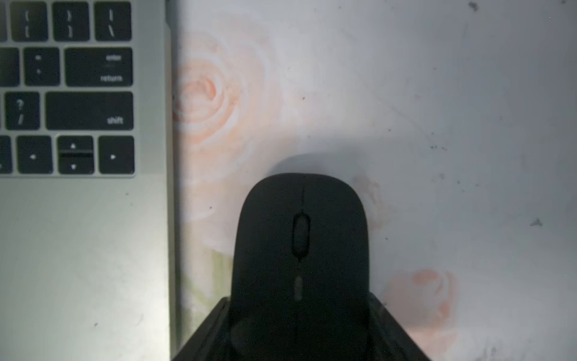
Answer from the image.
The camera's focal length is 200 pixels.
The estimated depth of the flat black mouse at (300, 234) from the camera is 7.7 cm.
The flat black mouse at (300, 234) and the surface at (412, 195) sit about 6.3 cm from each other.
The real-world distance between the surface at (221, 70) and the surface at (444, 115) is approximately 11.2 cm.
The estimated depth of the surface at (60, 230) from the camera is 9.9 cm.
Looking through the camera, the surface at (444, 115) is about 10.0 cm away.
Measured from the camera, the surface at (466, 51) is 9.9 cm away.
